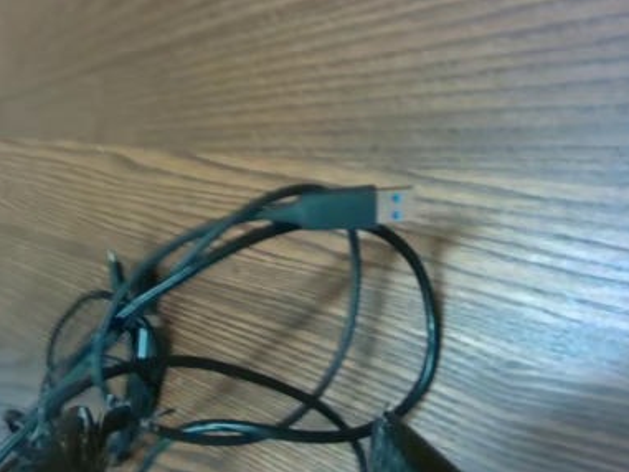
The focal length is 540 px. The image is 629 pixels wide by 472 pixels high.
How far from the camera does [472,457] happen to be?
0.220 metres

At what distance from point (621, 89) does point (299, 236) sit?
0.147m

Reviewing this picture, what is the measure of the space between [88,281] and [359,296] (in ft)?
0.657

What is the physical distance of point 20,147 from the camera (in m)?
0.423

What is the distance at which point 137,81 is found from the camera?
0.361m

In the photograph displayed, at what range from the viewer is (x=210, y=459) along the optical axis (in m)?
0.279

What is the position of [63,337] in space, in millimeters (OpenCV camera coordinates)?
(-175, 71, 354)

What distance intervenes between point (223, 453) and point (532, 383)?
154 mm

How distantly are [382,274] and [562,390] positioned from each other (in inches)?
3.27

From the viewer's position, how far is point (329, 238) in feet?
0.877

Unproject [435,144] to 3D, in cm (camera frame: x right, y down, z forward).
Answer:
(5.3, -4.1, 24.9)

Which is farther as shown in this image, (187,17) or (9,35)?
(9,35)

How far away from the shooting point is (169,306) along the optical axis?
12.24 inches

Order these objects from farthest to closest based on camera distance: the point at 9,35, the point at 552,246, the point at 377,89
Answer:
1. the point at 9,35
2. the point at 377,89
3. the point at 552,246

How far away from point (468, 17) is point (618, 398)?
0.552ft

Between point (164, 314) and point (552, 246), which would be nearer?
point (552, 246)

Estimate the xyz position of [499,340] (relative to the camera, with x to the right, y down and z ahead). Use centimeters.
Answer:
(7.2, 4.2, 22.2)

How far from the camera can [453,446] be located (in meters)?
0.224

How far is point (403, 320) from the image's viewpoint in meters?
0.242

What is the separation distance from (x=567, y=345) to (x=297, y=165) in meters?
0.147

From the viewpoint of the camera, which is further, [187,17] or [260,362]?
[187,17]

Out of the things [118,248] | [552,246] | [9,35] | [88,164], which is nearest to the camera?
[552,246]

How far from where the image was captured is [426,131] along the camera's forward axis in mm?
253
